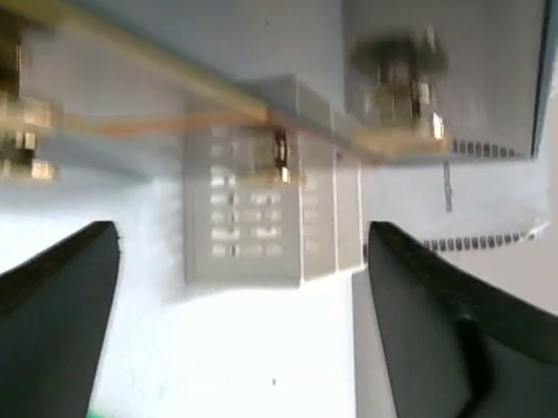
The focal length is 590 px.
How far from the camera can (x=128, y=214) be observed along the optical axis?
369 mm

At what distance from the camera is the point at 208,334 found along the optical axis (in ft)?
1.504

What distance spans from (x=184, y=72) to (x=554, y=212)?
75.4 cm

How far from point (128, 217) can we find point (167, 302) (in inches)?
2.88

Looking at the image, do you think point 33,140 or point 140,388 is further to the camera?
point 140,388

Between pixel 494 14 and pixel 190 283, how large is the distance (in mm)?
345

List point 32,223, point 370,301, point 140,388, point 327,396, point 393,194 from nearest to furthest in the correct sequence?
point 32,223, point 140,388, point 393,194, point 327,396, point 370,301

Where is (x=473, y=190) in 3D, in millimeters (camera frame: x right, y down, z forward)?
(189, -19, 579)

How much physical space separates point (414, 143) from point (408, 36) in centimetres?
4.5

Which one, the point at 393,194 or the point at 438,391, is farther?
the point at 393,194

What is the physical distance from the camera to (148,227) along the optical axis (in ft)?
1.273

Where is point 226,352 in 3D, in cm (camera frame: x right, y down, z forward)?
(-4.3, 11.6, 48.7)

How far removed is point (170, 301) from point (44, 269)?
0.310 metres

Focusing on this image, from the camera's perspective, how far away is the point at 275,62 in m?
0.137

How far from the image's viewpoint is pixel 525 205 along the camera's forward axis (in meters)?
0.574

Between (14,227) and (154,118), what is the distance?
0.135 m

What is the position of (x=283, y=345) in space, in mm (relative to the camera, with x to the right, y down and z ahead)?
(4, 135, 599)

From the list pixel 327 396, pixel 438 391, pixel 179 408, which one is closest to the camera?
pixel 438 391

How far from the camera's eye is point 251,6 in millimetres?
105

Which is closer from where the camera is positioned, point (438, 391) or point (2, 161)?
point (438, 391)

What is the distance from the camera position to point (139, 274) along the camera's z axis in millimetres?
378

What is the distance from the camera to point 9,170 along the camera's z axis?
21.9cm

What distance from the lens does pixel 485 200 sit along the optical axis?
578mm
